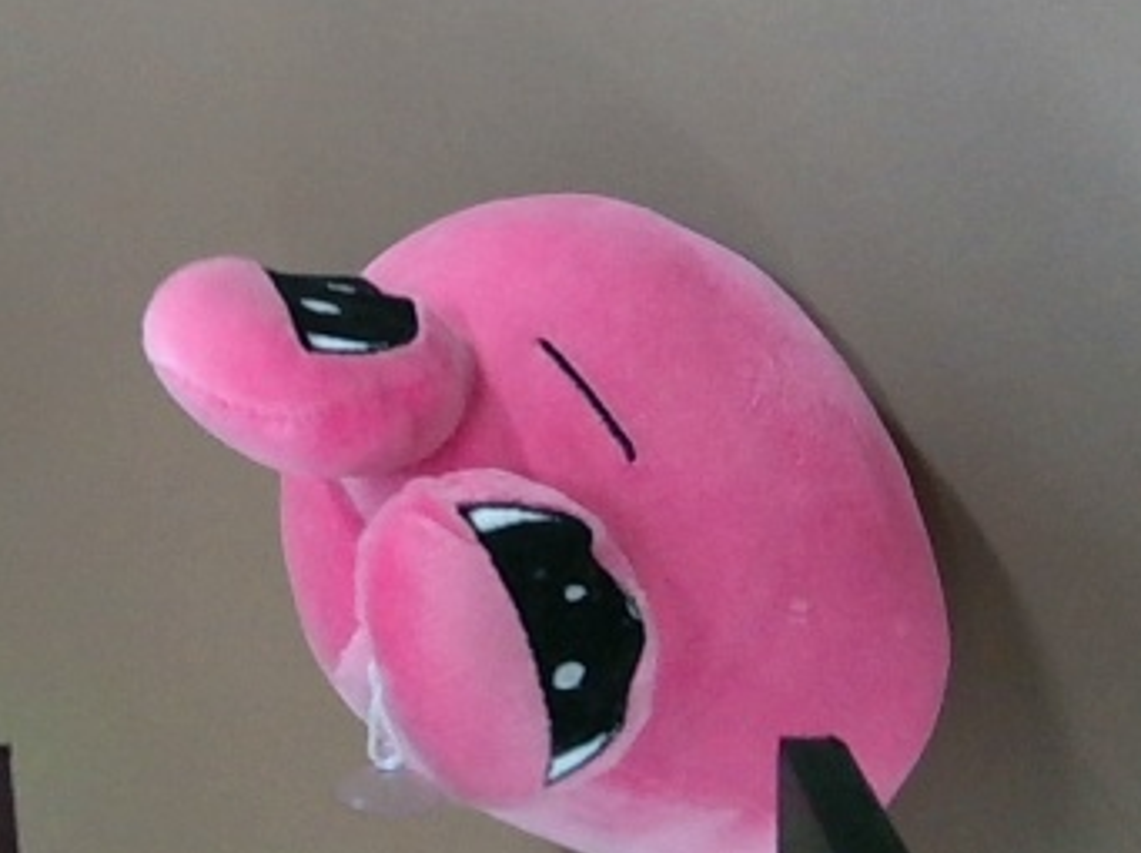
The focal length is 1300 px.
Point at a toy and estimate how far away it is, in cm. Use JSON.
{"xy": [603, 540], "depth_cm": 24.1}
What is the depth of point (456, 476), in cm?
23.7
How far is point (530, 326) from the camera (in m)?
0.29
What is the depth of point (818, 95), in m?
0.38
